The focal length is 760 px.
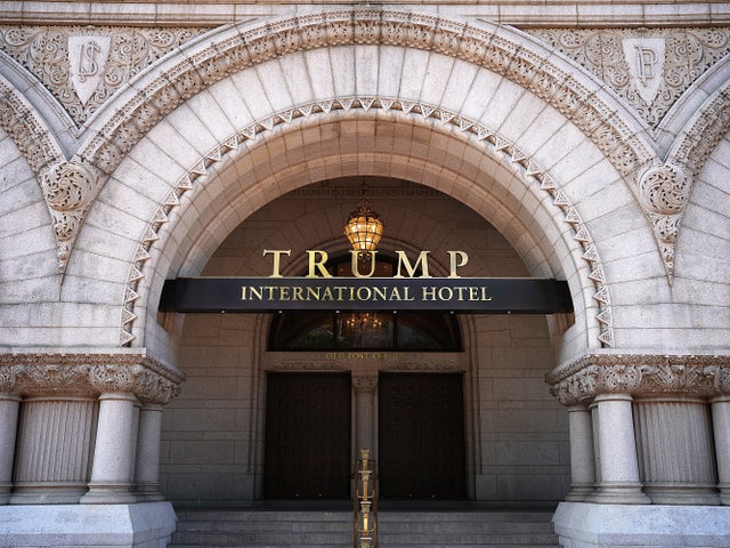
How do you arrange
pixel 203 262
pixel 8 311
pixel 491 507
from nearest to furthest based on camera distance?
pixel 8 311
pixel 203 262
pixel 491 507

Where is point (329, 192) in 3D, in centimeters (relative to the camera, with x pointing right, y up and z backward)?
(-70, 160, -1497)

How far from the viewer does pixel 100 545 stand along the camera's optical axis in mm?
8398

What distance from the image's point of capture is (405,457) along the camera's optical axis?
1438 centimetres

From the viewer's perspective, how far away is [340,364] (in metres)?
14.4

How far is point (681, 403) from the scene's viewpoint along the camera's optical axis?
9.16 metres

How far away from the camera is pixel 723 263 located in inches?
375

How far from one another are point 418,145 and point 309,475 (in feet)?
22.6

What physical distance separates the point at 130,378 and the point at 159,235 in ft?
6.02

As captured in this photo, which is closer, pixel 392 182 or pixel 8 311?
pixel 8 311

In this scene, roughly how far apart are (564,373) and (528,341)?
446cm

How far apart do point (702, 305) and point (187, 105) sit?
7.02m

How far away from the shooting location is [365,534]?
29.5 ft

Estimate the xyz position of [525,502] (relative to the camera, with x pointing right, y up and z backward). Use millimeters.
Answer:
(2853, -4071, -13586)

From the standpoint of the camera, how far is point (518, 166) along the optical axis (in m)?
9.94

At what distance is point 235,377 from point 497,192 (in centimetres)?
630

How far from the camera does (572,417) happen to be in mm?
10031

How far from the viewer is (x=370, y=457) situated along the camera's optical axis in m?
14.1

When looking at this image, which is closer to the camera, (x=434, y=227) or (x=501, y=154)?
(x=501, y=154)

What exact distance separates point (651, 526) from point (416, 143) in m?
5.64

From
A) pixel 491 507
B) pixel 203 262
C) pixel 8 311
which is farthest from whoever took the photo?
pixel 491 507

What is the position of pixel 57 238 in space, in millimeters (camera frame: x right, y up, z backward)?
(-3801, 444, -9438)

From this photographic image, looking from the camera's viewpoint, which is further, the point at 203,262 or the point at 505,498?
the point at 505,498
